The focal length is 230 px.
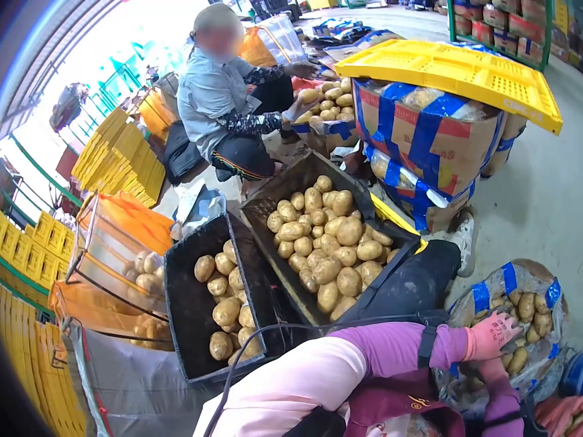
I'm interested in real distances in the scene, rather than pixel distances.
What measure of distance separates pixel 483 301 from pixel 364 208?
478 millimetres

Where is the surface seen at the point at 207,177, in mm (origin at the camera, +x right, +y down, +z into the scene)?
(-615, -295, 1538)

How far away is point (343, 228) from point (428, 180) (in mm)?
337

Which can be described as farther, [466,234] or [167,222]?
[167,222]

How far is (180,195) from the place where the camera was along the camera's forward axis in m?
1.08

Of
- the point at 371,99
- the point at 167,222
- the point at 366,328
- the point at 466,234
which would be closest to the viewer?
the point at 366,328

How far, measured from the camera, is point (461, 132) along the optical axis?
0.34m

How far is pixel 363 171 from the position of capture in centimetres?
94.8

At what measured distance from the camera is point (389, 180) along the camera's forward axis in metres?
0.66

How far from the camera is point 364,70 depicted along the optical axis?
472 millimetres

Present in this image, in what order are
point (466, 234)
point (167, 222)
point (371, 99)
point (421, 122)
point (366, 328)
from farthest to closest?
point (167, 222) > point (466, 234) > point (371, 99) > point (421, 122) > point (366, 328)

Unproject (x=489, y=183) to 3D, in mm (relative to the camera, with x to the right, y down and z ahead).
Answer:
(889, -169, 714)

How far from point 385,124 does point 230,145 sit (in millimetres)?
546

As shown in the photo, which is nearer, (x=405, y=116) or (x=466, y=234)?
(x=405, y=116)

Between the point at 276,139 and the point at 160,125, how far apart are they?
1.29m

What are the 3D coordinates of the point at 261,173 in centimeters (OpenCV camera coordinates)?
(-11.5, -16.8, 82.7)

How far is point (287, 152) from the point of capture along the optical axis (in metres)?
1.31

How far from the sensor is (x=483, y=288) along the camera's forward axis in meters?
0.38

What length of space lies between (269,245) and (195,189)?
1.716 feet

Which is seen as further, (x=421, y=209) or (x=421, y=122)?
(x=421, y=209)

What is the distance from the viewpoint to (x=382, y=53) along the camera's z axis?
19.79 inches

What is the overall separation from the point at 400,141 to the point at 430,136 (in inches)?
3.76

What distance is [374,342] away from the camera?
0.30 metres
